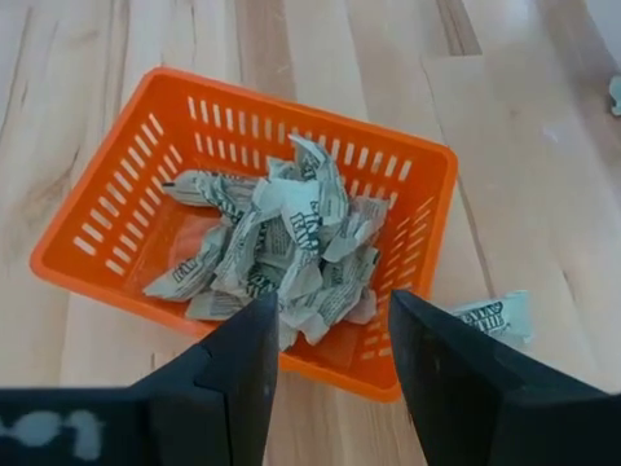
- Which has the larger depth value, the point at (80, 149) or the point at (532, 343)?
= point at (80, 149)
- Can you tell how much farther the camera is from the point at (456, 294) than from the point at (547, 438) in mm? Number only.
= 171
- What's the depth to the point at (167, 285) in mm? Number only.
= 206
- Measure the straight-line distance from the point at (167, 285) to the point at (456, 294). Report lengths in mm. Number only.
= 148
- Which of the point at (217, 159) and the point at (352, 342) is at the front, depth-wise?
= point at (352, 342)
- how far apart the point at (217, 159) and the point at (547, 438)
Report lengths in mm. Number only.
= 216
